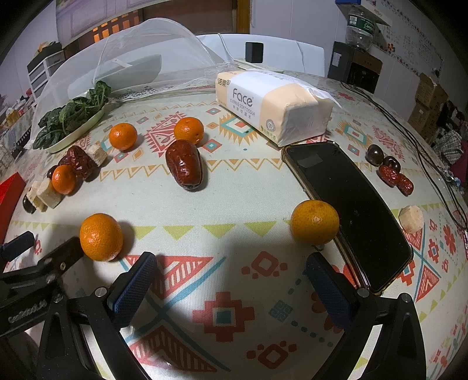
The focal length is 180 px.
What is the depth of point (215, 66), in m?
0.250
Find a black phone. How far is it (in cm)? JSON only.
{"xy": [373, 244], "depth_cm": 10.4}
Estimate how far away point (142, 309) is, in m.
0.093
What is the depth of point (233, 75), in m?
0.192
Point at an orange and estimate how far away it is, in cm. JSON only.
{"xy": [101, 238], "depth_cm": 9.4}
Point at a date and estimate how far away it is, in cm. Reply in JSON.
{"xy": [182, 155], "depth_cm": 13.9}
